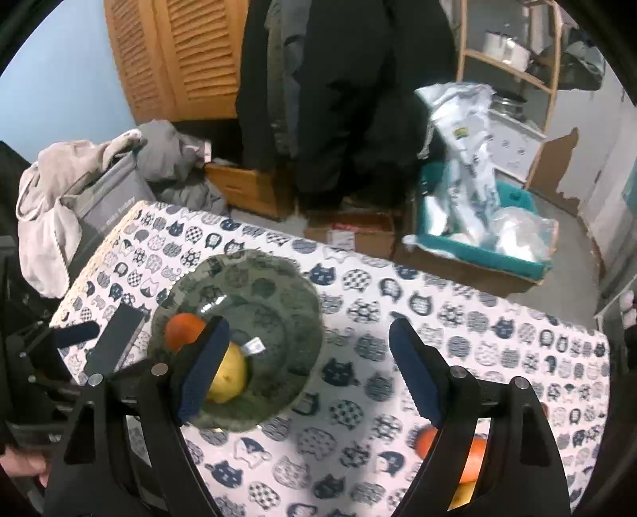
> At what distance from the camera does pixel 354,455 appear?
8.0 inches.
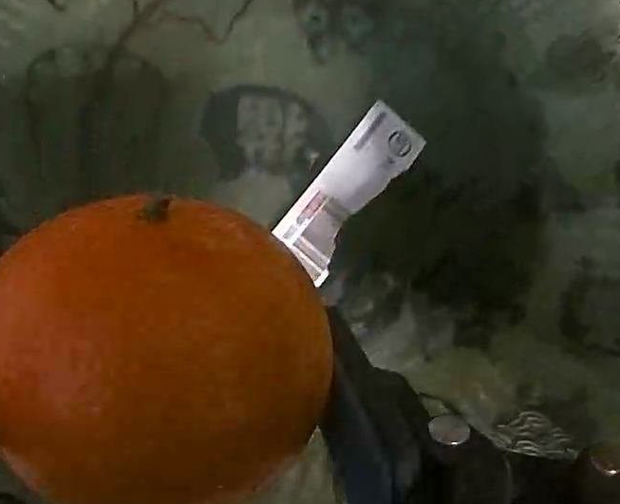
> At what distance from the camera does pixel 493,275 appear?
7.2 inches.
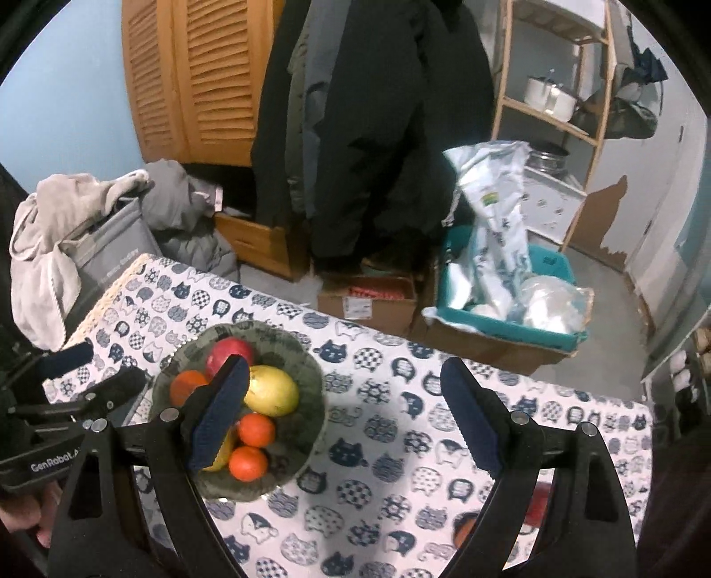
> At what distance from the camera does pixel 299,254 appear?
36.2 inches.
